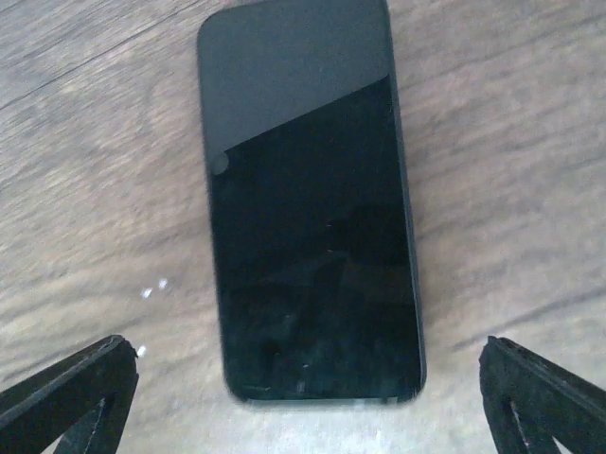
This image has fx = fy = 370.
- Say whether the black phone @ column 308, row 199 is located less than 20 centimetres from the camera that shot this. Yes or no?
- yes
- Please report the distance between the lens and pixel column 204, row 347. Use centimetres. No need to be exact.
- 15 centimetres
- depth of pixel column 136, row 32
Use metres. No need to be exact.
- 0.15 metres
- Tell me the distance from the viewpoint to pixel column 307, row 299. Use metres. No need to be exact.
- 0.13 metres
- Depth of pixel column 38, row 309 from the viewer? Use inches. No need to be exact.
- 6 inches
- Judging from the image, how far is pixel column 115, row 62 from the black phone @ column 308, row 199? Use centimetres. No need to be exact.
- 10 centimetres
